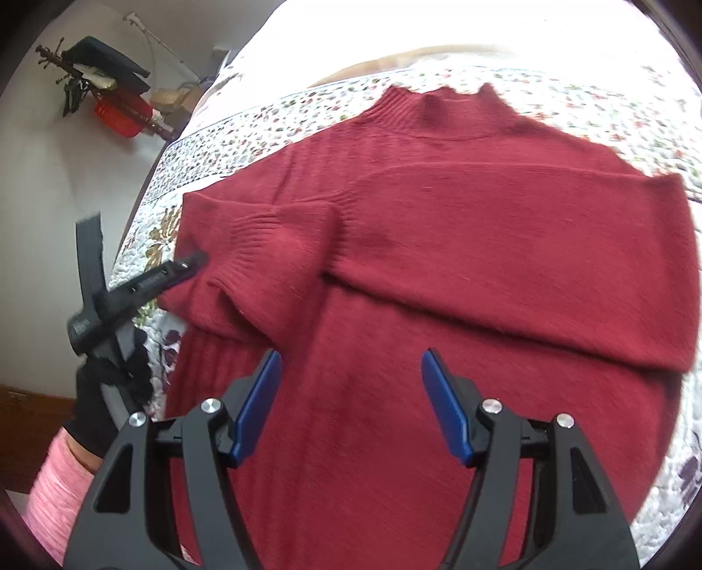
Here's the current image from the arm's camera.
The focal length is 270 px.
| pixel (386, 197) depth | 20.8 cm. |
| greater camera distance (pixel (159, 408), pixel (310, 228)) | Pixel (159, 408). |
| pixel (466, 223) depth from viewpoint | 17.5 cm. |
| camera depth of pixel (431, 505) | 13.5 cm. |
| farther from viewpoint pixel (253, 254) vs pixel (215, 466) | Pixel (253, 254). |
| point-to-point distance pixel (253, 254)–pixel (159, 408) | 25.2 cm. |
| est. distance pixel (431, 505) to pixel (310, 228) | 24.0 cm. |
